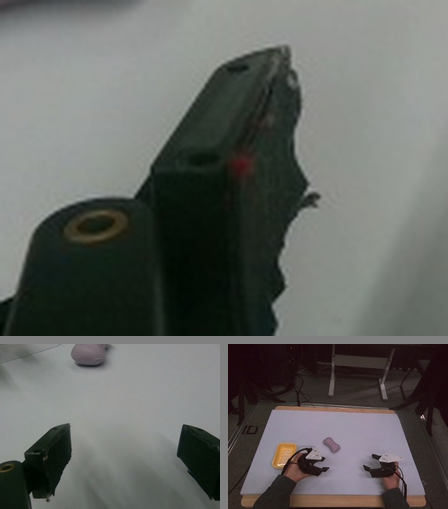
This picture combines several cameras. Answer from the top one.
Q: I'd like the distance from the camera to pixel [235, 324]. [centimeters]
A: I'd estimate 8 centimeters.
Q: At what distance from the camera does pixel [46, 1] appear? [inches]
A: The depth is 8 inches.
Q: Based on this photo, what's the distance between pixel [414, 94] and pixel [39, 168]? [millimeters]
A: roughly 91 millimeters
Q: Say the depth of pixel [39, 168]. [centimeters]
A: Pixel [39, 168] sits about 18 centimeters away.
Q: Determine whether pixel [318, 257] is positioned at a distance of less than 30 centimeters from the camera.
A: Yes
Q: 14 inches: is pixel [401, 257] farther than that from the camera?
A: No
